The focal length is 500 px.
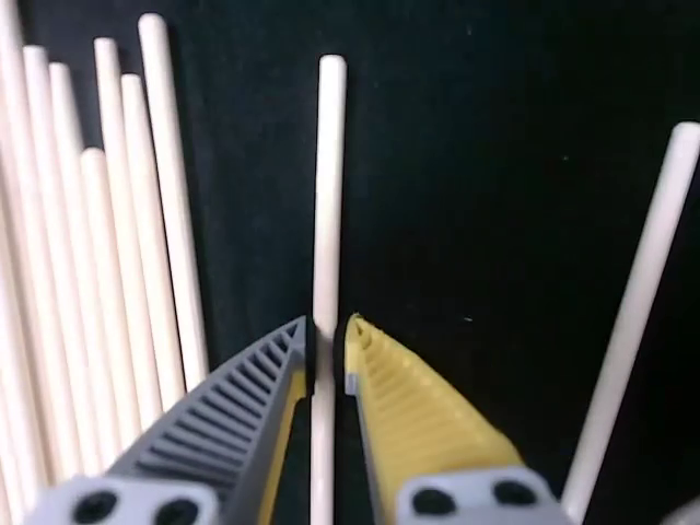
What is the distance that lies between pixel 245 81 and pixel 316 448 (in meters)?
0.113

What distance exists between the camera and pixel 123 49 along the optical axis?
0.136 metres

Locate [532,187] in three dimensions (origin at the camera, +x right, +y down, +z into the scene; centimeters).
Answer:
(4.9, -1.7, 12.7)

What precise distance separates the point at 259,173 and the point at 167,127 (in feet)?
0.092

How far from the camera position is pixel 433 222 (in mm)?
133

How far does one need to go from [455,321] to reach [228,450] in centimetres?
7.6

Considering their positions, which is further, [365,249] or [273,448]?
[365,249]

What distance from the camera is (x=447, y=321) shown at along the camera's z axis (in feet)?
0.460

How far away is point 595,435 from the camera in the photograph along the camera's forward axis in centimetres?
14.2

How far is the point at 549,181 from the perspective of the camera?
0.126 m

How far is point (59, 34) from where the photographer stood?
138mm

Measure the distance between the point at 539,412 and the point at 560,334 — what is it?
25 millimetres

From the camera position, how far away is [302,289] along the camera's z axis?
0.146 m

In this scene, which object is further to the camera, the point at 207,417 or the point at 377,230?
the point at 377,230

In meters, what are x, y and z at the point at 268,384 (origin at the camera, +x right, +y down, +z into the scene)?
(-0.015, 0.027, 0.105)

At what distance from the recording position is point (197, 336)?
156 millimetres

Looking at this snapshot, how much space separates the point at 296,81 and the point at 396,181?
37mm

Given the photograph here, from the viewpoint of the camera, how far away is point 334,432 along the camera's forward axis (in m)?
0.161

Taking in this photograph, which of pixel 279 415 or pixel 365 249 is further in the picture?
pixel 365 249

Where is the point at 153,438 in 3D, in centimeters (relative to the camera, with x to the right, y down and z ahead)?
(-3.3, 3.2, 8.9)

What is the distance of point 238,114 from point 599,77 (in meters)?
0.090
